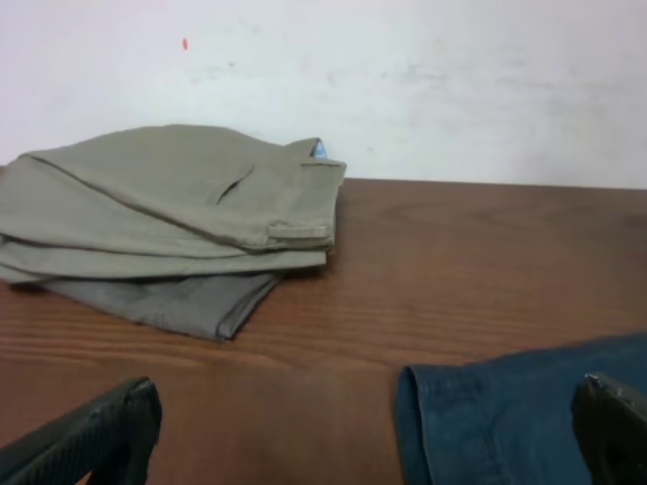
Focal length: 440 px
Of the two, the spot at pixel [140, 314] and the spot at pixel [216, 142], the one nearest the camera is the spot at pixel [140, 314].
The spot at pixel [298, 301] is at a depth of 382 mm.
The distance from the spot at pixel [72, 74] to the spot at pixel [38, 359] is 374 mm.
The estimated depth of the spot at pixel [38, 359] from the camera is 331 mm.
The depth at the spot at pixel [430, 263] is 430 mm.
